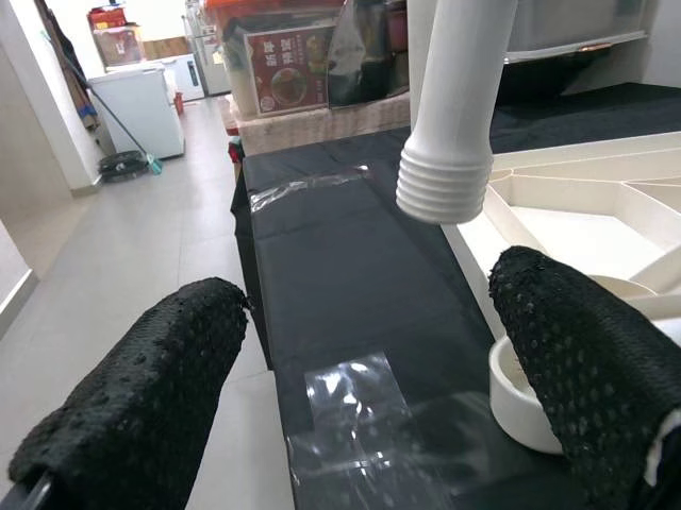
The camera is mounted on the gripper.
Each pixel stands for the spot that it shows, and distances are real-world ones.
The straight-line distance between the point at <368, 21> and the point at <284, 84> is twenty-five centimetres.
The depth of the point at <284, 84> is one hundred one centimetres.
The point at <179, 296> sits eight centimetres from the camera.
The point at <325, 392> sits twenty-seven centimetres from the camera.
Of the point at <94, 472> and the point at <466, 439>, the one farther from the camera is the point at <466, 439>.
Measured point to point, the point at <179, 296> and the point at <94, 472> are four centimetres apart.
In terms of distance to the camera, between the point at <368, 21> and the point at <287, 245> the larger belongs to the point at <368, 21>.
Going straight from the point at <287, 245> to the point at <466, 439> covers twenty-seven centimetres.
